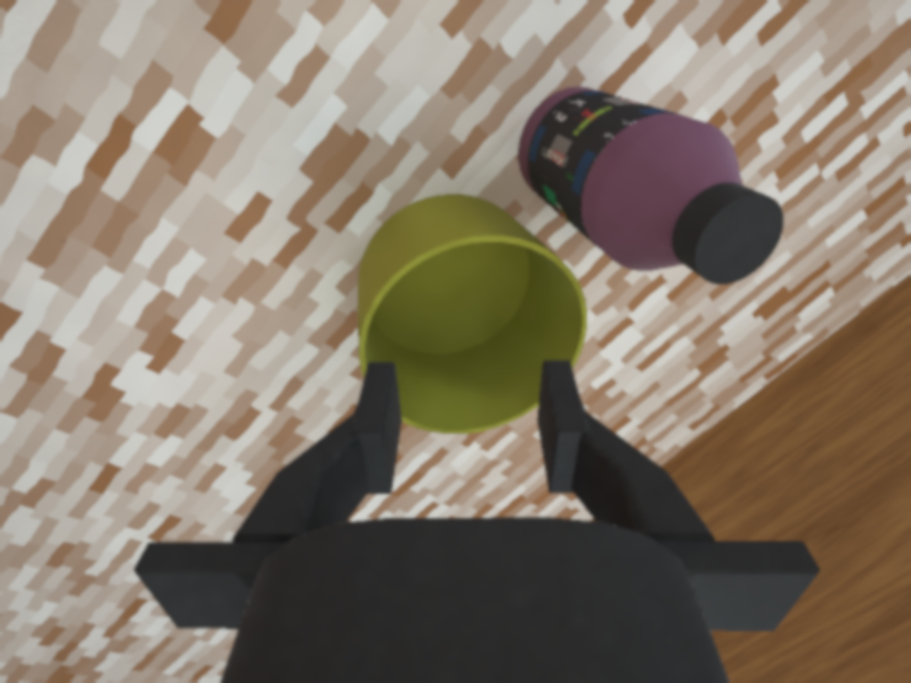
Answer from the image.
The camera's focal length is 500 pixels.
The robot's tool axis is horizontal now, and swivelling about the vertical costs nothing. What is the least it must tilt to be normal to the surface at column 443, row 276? 90°.
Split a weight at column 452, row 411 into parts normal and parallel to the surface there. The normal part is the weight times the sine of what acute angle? 2°.
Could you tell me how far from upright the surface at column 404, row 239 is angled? 3°.
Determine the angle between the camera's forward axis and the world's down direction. 36°.
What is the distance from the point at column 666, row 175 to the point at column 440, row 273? 14 centimeters.
